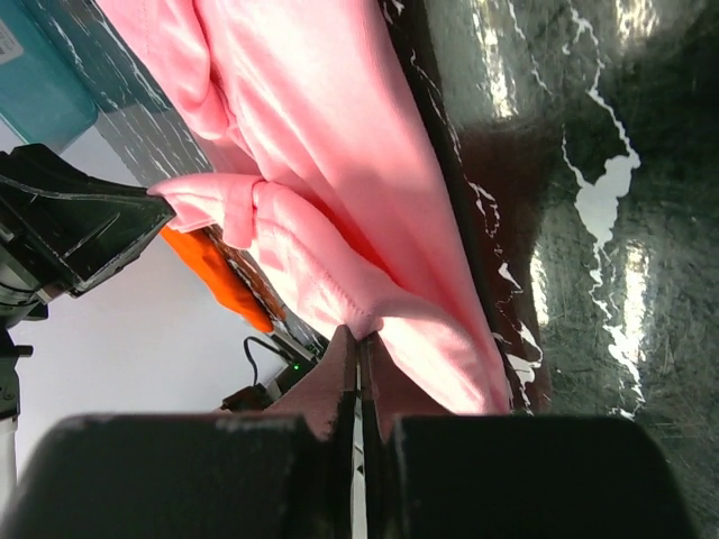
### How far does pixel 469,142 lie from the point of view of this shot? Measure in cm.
12.7 centimetres.

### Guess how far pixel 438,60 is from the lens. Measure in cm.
11.4 centimetres.

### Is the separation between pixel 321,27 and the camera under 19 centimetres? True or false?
True.

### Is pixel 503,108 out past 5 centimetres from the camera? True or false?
True.

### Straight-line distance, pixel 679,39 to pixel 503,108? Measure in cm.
4.0 centimetres.

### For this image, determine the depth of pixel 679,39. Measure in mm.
75 millimetres.

